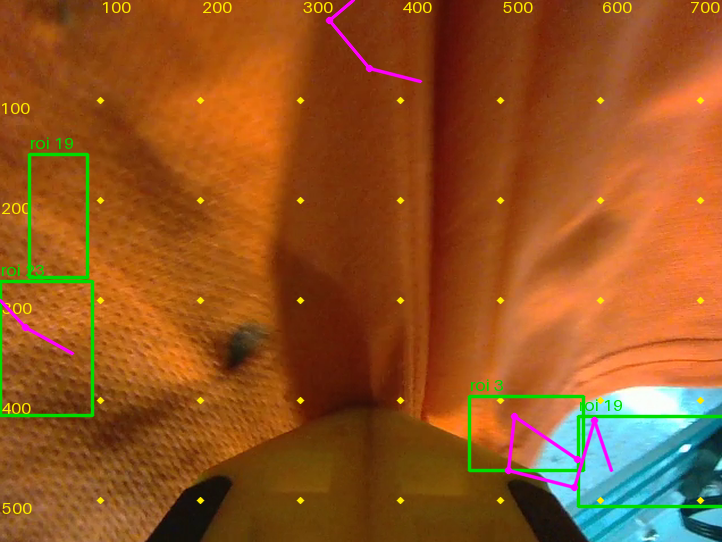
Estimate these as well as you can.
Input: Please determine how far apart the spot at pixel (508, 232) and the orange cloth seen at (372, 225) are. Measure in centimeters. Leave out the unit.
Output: 3.7
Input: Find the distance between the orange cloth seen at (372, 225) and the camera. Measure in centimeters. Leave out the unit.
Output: 7.6
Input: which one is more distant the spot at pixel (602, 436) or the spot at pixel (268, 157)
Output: spot at pixel (602, 436)
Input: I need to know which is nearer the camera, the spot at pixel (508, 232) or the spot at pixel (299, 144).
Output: spot at pixel (299, 144)
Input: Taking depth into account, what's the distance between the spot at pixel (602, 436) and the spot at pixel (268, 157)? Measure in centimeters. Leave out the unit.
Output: 16.9
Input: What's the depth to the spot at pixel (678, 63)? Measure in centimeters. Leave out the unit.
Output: 10.1
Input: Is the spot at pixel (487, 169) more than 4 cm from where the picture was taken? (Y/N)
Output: Y
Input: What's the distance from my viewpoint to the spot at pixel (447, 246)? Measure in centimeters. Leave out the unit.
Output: 9.1
